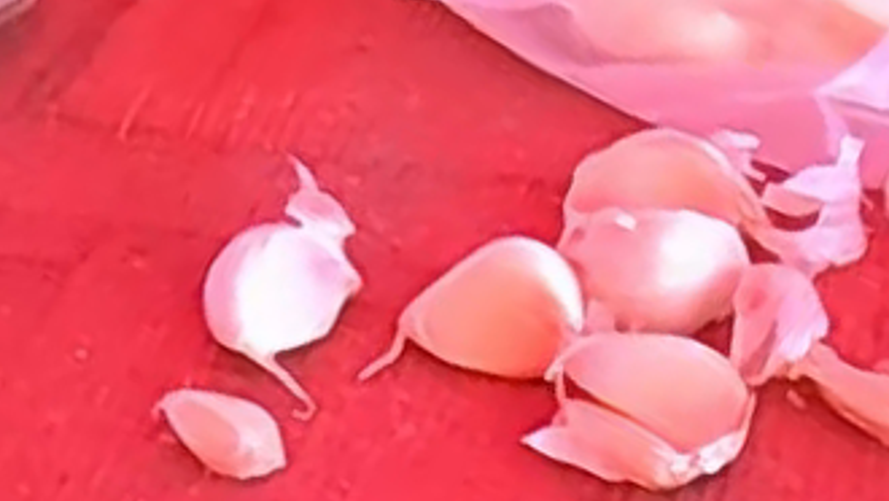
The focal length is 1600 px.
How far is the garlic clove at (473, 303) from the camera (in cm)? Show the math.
Endpoints: (358, 377), (579, 282)
True size ≈ 4.2 cm
Size in the image = √((579 - 358)² + (377 - 282)²) = 241 px
Distance from the camera = focal length · true size / size in the image = 1600 · 4.2 / 241 = 27.9 cm
